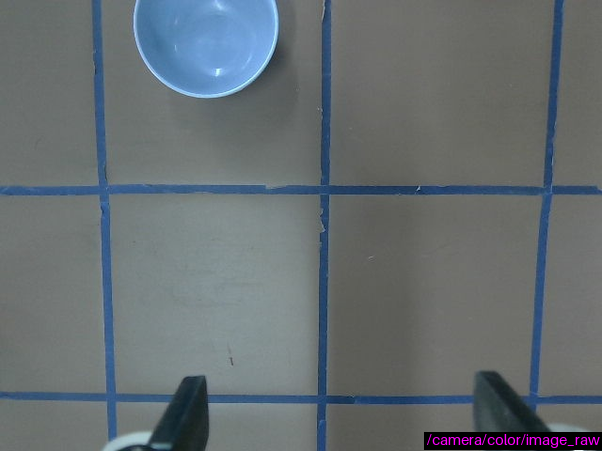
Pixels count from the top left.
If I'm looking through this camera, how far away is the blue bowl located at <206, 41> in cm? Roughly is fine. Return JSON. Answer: {"result_cm": 45}
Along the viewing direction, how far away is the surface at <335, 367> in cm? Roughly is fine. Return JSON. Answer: {"result_cm": 50}
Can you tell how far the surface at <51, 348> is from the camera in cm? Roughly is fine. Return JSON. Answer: {"result_cm": 50}
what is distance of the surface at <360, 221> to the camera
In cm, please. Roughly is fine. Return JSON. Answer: {"result_cm": 48}
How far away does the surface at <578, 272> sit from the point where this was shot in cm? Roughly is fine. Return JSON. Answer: {"result_cm": 48}
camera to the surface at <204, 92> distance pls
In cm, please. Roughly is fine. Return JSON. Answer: {"result_cm": 42}
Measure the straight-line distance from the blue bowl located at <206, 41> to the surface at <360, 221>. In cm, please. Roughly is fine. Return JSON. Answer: {"result_cm": 25}
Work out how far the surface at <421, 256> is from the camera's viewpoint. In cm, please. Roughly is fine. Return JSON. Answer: {"result_cm": 48}
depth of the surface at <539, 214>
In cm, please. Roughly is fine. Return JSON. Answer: {"result_cm": 48}
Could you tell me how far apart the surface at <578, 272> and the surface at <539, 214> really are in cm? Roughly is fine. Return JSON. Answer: {"result_cm": 8}
